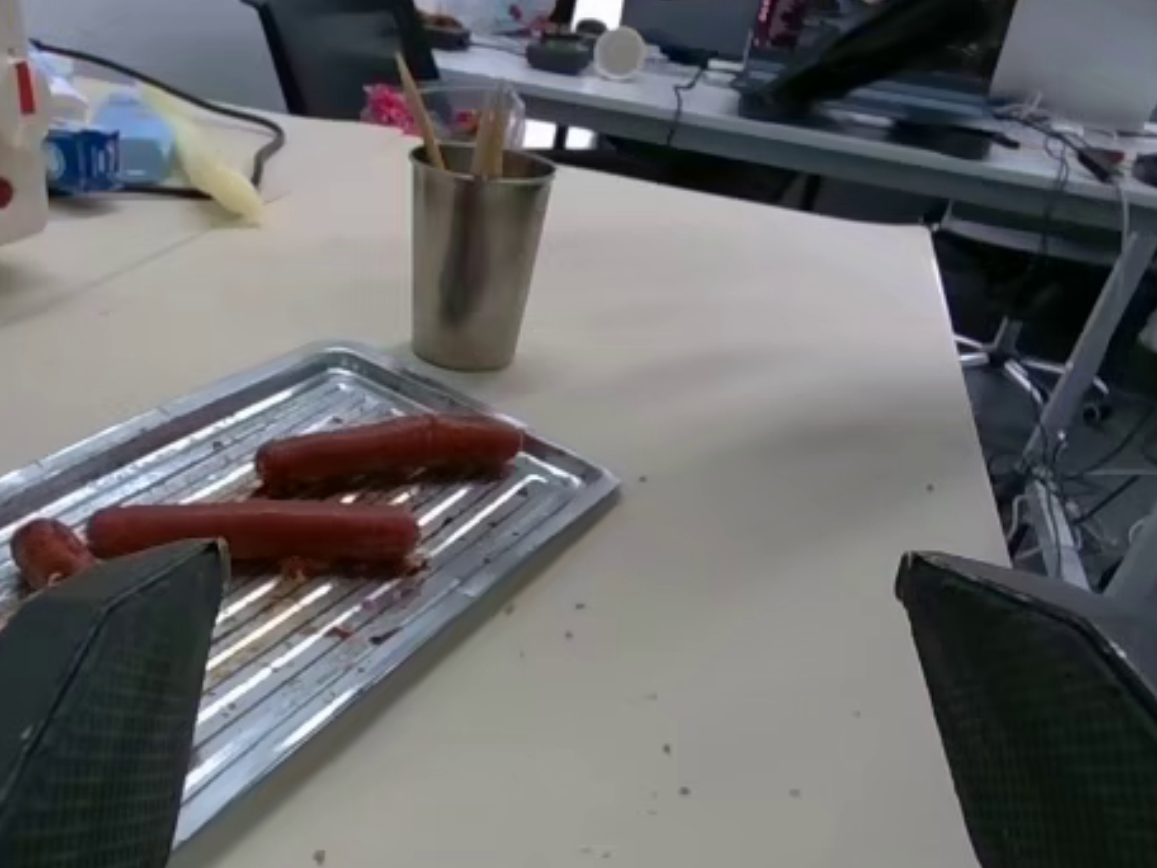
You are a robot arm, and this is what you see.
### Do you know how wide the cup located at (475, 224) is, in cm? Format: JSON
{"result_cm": 5.1}

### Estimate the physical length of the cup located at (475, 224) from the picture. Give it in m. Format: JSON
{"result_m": 0.080}

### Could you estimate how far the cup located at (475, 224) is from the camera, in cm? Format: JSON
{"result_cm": 41.1}

